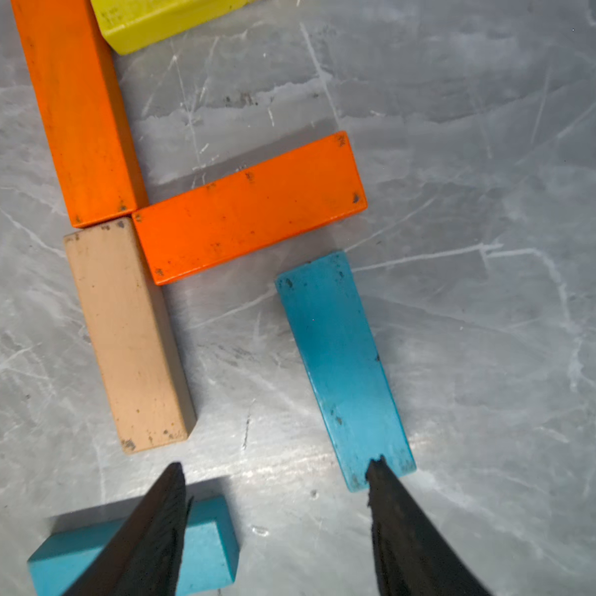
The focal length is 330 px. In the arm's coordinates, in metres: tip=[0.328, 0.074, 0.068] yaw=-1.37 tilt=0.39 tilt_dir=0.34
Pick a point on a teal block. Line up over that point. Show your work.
Teal block: pixel (68, 551)
Going straight down, the gripper lands at: (288, 400)
Error right in the picture ≈ -0.098 m
Error up in the picture ≈ -0.064 m
Picture right, in the arm's axes = (cos(yaw), sin(yaw)) = (cos(-1.37), sin(-1.37)) = (0.199, -0.980)
Picture up, in the arm's axes = (-sin(yaw), cos(yaw)) = (0.980, 0.199)
Move = error right × picture right + error up × picture up = -0.098 × (0.199, -0.980) + (-0.064) × (0.980, 0.199) = (-0.082, 0.083) m
Target = tip + move = (0.328, 0.074) + (-0.082, 0.083) = (0.246, 0.157) m
Distance to move = √((-0.082)² + 0.083²) = 0.117 m
Lined up already (within 0.02 m)? 0.117 ≥ 0.02, so no
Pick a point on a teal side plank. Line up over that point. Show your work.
Teal side plank: pixel (316, 288)
Going straight down, the gripper lands at: (288, 400)
Error right in the picture ≈ 0.011 m
Error up in the picture ≈ 0.049 m
Picture right, in the arm's axes = (cos(yaw), sin(yaw)) = (cos(-1.37), sin(-1.37)) = (0.199, -0.980)
Picture up, in the arm's axes = (-sin(yaw), cos(yaw)) = (0.980, 0.199)
Move = error right × picture right + error up × picture up = 0.011 × (0.199, -0.980) + 0.049 × (0.980, 0.199) = (0.050, -0.001) m
Target = tip + move = (0.328, 0.074) + (0.050, -0.001) = (0.378, 0.073) m
Distance to move = √(0.050² + (-0.001)²) = 0.050 m
Lined up already (within 0.02 m)? 0.050 ≥ 0.02, so no
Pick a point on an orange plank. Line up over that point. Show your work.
Orange plank: pixel (300, 191)
Going straight down, the gripper lands at: (288, 400)
Error right in the picture ≈ 0.004 m
Error up in the picture ≈ 0.085 m
Picture right, in the arm's axes = (cos(yaw), sin(yaw)) = (cos(-1.37), sin(-1.37)) = (0.199, -0.980)
Picture up, in the arm's axes = (-sin(yaw), cos(yaw)) = (0.980, 0.199)
Move = error right × picture right + error up × picture up = 0.004 × (0.199, -0.980) + 0.085 × (0.980, 0.199) = (0.084, 0.013) m
Target = tip + move = (0.328, 0.074) + (0.084, 0.013) = (0.412, 0.087) m
Distance to move = √(0.084² + 0.013²) = 0.085 m
Lined up already (within 0.02 m)? 0.085 ≥ 0.02, so no
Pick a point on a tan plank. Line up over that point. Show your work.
Tan plank: pixel (121, 296)
Going straight down, the gripper lands at: (288, 400)
Error right in the picture ≈ -0.068 m
Error up in the picture ≈ 0.045 m
Picture right, in the arm's axes = (cos(yaw), sin(yaw)) = (cos(-1.37), sin(-1.37)) = (0.199, -0.980)
Picture up, in the arm's axes = (-sin(yaw), cos(yaw)) = (0.980, 0.199)
Move = error right × picture right + error up × picture up = -0.068 × (0.199, -0.980) + 0.045 × (0.980, 0.199) = (0.031, 0.076) m
Target = tip + move = (0.328, 0.074) + (0.031, 0.076) = (0.359, 0.150) m
Distance to move = √(0.031² + 0.076²) = 0.082 m
Lined up already (within 0.02 m)? 0.082 ≥ 0.02, so no
